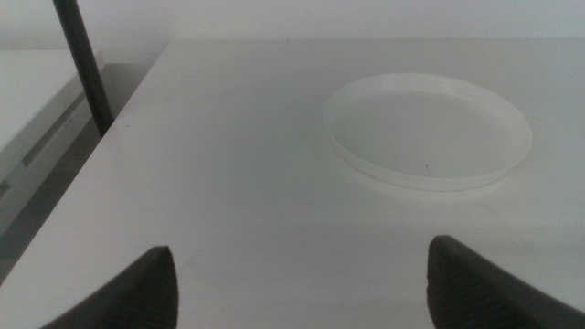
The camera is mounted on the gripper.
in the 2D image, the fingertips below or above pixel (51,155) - below
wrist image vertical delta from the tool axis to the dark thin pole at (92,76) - up 0.01 metres
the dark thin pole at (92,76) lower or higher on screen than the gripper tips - higher
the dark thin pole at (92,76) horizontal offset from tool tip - left 0.19 metres
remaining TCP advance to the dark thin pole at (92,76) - 0.30 metres
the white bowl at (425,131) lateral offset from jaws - right 0.12 metres
